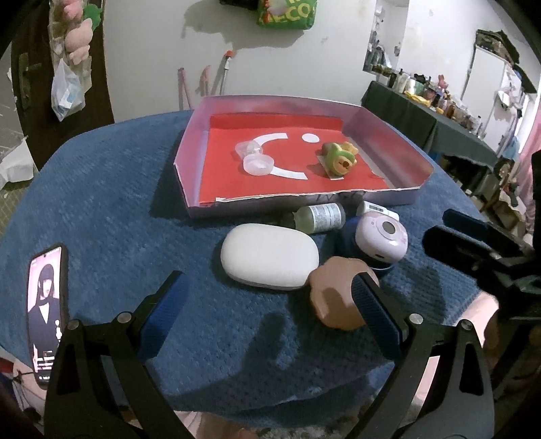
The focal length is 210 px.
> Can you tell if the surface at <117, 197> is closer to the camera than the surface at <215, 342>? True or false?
False
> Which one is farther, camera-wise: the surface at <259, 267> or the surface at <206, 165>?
The surface at <206, 165>
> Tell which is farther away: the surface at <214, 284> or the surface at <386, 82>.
The surface at <386, 82>
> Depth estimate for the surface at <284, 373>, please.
12.0cm
